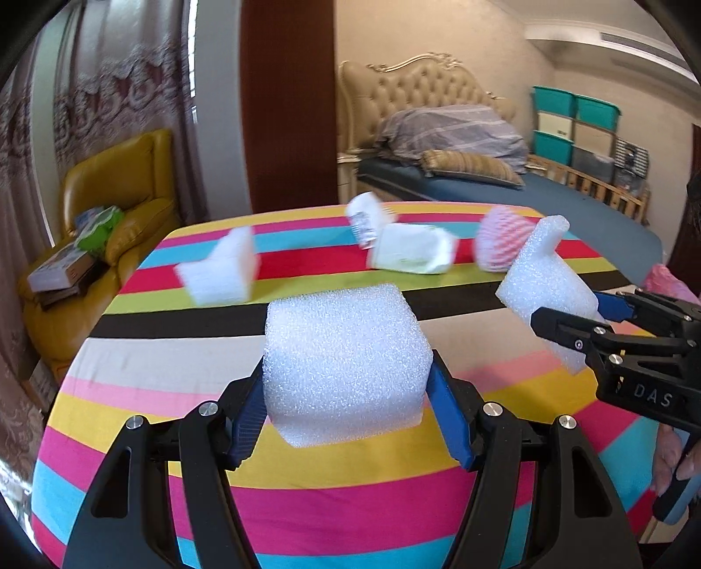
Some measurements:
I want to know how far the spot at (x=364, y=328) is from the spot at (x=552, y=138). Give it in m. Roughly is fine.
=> 3.66 m
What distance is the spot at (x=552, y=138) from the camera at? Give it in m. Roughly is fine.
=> 2.20 m
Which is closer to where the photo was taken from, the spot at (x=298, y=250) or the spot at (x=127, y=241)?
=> The spot at (x=298, y=250)
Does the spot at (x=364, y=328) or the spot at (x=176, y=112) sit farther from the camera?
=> The spot at (x=176, y=112)
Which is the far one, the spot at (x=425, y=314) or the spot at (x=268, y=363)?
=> The spot at (x=425, y=314)
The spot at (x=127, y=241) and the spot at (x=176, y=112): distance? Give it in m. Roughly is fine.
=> 1.00 m
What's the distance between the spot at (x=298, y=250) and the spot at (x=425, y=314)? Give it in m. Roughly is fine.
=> 0.19 m
